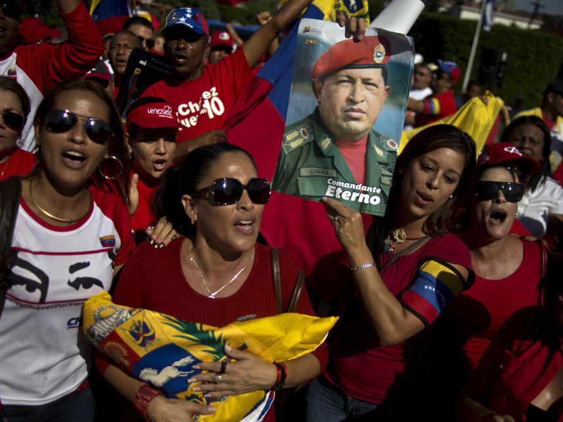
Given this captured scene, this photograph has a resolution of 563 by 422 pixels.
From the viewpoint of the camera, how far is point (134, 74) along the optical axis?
426 cm

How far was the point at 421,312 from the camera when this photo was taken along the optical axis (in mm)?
2091

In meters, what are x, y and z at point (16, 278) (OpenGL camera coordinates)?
(-1.03, -0.26, -1.93)

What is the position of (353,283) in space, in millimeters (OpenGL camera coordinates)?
(358, -360, -2414)

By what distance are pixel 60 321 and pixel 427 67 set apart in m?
8.69

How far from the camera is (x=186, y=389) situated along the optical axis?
6.19 feet

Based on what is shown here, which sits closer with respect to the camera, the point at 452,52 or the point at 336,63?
the point at 336,63

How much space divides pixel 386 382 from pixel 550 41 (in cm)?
3448

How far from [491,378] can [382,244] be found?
31.1 inches

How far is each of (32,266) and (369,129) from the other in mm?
1533

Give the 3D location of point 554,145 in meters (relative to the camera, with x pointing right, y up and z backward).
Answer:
(3.29, 0.79, -5.82)

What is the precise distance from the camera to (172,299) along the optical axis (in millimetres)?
2077

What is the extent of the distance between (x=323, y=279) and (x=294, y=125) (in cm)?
119

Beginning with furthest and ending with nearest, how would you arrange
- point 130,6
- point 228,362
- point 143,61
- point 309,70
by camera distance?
point 130,6 > point 143,61 > point 309,70 > point 228,362

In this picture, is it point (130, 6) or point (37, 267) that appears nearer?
point (37, 267)

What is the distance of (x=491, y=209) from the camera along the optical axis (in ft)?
8.67

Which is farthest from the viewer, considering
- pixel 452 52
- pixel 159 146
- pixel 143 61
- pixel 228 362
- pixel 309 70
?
pixel 452 52

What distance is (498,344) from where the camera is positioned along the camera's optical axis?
2142mm

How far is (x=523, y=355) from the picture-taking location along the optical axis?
6.59 feet

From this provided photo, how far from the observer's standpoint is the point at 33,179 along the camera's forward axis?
6.75ft

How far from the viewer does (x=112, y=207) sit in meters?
2.26

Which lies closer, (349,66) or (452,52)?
(349,66)

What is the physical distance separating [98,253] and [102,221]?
15cm
